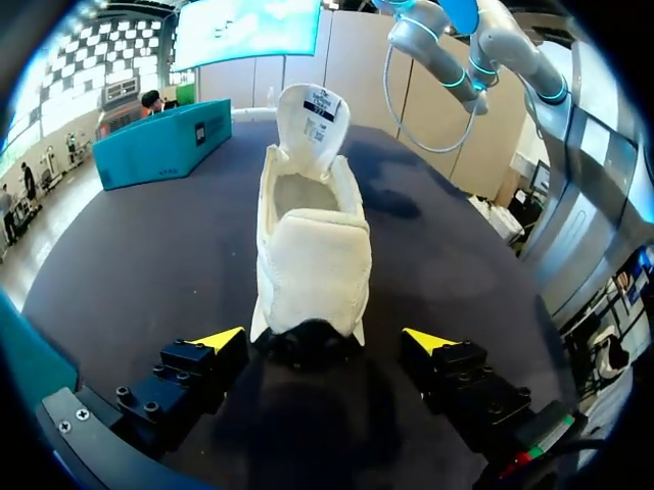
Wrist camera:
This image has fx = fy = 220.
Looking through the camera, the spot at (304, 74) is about 1.62 m away.
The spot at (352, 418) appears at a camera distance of 0.12 m.
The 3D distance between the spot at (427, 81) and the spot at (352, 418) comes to 2.42 m.
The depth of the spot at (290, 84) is 1.71 m.
